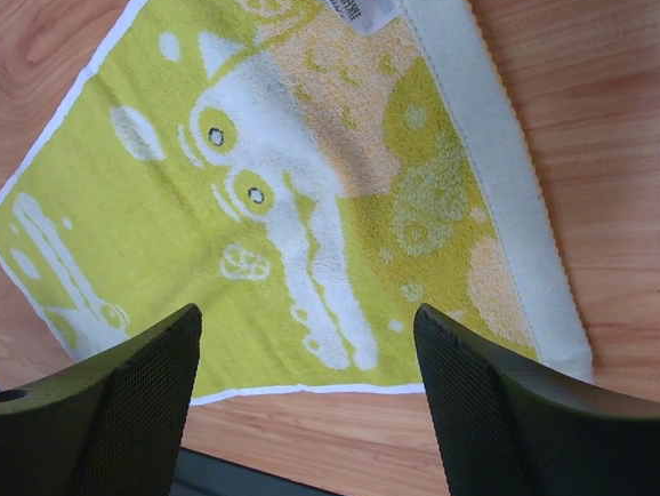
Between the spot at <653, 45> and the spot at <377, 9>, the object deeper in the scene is the spot at <377, 9>.
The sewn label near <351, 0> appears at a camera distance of 16.1 cm.
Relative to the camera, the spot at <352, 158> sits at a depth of 19.3 cm.
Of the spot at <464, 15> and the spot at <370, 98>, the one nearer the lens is the spot at <464, 15>.
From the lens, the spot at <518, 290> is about 18.6 cm away.
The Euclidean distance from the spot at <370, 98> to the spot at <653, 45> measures 9.0 cm.
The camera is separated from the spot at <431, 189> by 18.3 cm.
